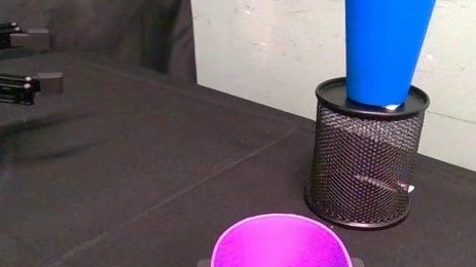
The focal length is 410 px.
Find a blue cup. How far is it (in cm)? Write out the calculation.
Location: (387, 13)
Edges: (346, 43), (422, 43)
Size in pixels = 422 − 346 = 76 px
Actual size ≈ 4.9 cm
Depth = focal length × actual size / size in pixels = 410 × 4.9 / 76 = 26.4 cm
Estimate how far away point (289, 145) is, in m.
0.454
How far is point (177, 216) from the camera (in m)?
0.332
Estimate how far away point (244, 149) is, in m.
0.443
